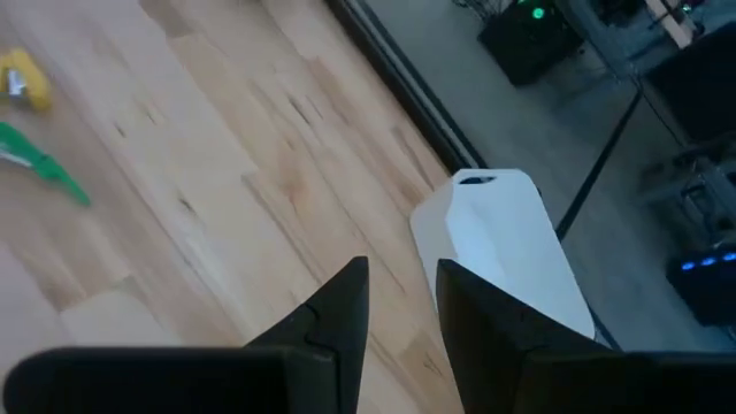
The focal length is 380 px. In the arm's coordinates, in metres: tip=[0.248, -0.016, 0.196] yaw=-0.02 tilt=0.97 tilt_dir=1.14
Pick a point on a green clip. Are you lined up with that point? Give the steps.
Green clip: pixel (18, 150)
Going straight down, the gripper lands at: (232, 354)
Error right in the image ~ -0.159 m
Error up in the image ~ 0.111 m
Image right, in the arm's axes = (cos(yaw), sin(yaw)) = (cos(-0.02), sin(-0.02)) = (1.000, -0.020)
Image up, in the arm's axes = (-sin(yaw), cos(yaw)) = (0.020, 1.000)
Move = error right * image right + error up * image up = -0.159 * (1.000, -0.020) + 0.111 * (0.020, 1.000) = (-0.157, 0.114) m
New position = tip + move = (0.248, -0.016) + (-0.157, 0.114) = (0.091, 0.098) m
Length of the move = sqrt((-0.157)**2 + 0.114**2) = 0.194 m
Lined up (within 0.02 m)? 0.194 >= 0.02, so no
